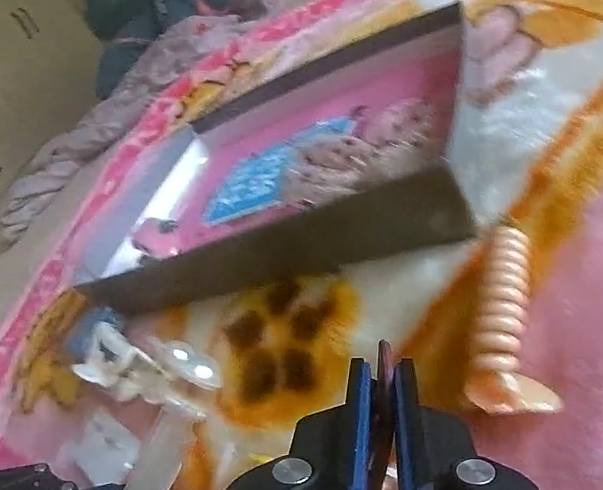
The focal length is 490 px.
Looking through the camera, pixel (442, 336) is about 0.184 m away.
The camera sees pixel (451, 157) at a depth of 0.190 m.
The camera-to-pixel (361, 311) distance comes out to 0.221 m.
